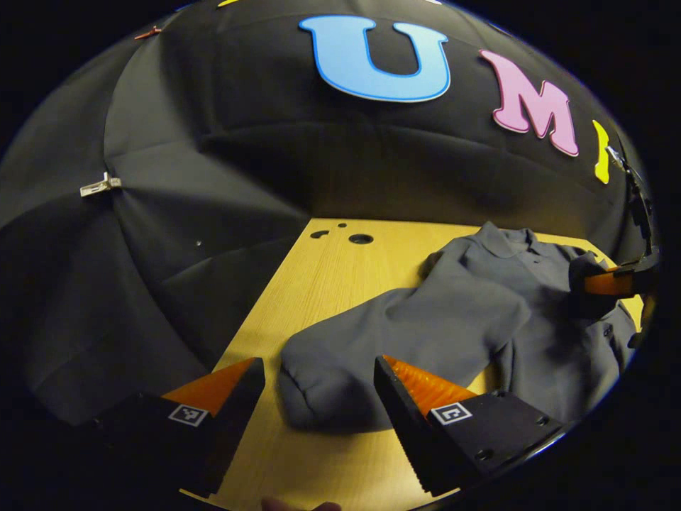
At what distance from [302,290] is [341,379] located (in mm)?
174

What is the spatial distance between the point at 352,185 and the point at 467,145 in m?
0.30

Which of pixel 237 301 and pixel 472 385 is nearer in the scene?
pixel 472 385

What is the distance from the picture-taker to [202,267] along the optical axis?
471 mm

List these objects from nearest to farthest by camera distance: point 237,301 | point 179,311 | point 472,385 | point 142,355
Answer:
point 472,385 < point 142,355 < point 179,311 < point 237,301

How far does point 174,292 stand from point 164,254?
0.10 m

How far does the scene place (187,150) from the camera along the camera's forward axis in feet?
1.25

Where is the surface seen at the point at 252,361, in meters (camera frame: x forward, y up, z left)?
(0.127, -0.080, 0.057)

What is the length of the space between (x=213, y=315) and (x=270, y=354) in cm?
38.4

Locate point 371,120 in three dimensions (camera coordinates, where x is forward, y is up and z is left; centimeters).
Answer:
(38.4, 31.1, -7.0)

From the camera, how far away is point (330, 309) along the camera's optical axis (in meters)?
0.29

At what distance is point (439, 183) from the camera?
482 millimetres

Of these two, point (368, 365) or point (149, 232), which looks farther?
point (149, 232)

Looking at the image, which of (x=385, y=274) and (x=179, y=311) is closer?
(x=385, y=274)

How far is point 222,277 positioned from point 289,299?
29.8 cm

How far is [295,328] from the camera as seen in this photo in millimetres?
253

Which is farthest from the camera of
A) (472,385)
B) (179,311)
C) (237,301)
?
(237,301)

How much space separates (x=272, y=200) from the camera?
1.723 feet

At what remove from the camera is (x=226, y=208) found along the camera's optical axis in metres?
0.47

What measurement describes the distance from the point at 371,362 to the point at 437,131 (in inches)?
19.38

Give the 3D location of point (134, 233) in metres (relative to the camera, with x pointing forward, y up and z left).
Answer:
(0.332, 0.058, 0.433)

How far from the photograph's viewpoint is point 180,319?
43.4 centimetres

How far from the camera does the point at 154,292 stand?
382mm
